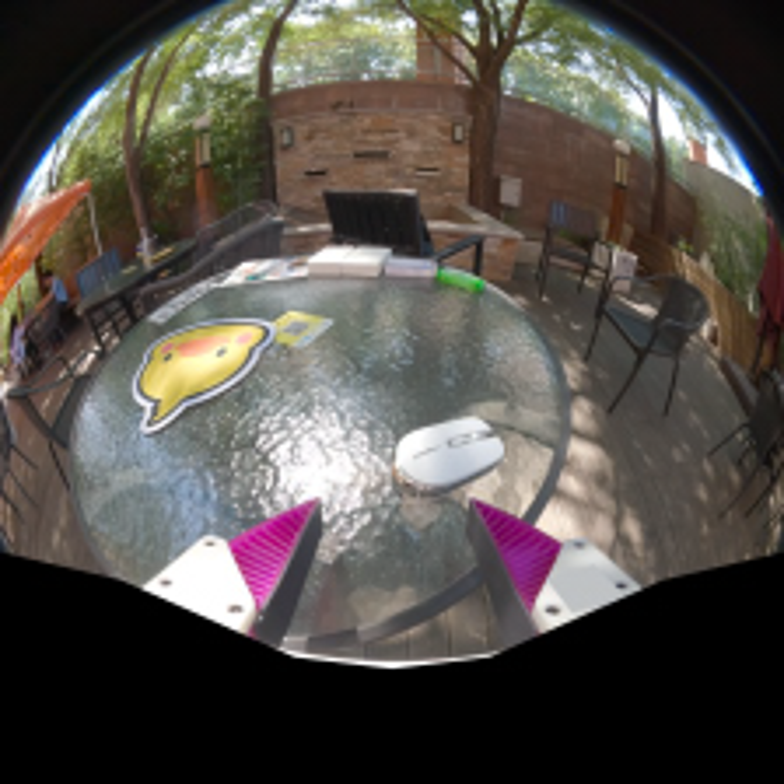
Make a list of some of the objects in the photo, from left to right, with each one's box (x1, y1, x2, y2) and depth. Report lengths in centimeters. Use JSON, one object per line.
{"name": "yellow bird mouse pad", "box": [133, 318, 276, 434], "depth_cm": 35.4}
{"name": "black metal patio chair", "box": [136, 217, 284, 315], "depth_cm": 85.0}
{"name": "yellow card", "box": [273, 312, 332, 346], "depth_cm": 42.8}
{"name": "white box", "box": [308, 245, 350, 276], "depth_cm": 57.1}
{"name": "black metal patio chair", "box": [322, 189, 483, 276], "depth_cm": 96.3}
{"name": "white box", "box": [340, 245, 392, 276], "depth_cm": 57.0}
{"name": "white computer mouse", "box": [396, 416, 504, 490], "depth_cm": 23.9}
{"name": "green bottle", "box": [438, 266, 486, 294], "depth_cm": 54.9}
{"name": "black metal patio chair", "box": [536, 200, 606, 298], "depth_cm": 205.1}

